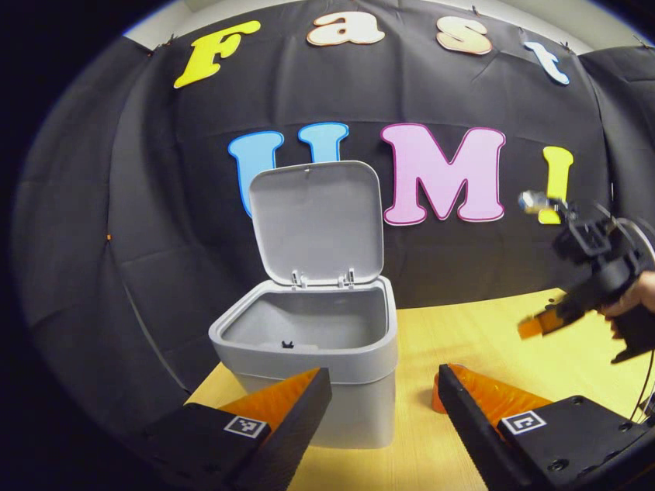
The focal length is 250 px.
The z-distance from the camera to the wooden table at (x=491, y=335) is five hundred twenty millimetres.
The z-distance from the camera to the grey bin at (x=351, y=366) is two hundred three millimetres.
The z-distance from the camera to the spot at pixel (x=271, y=247) is three hundred ninety-one millimetres.
The z-distance from the camera to the spot at pixel (x=267, y=232) is three hundred eighty-three millimetres.
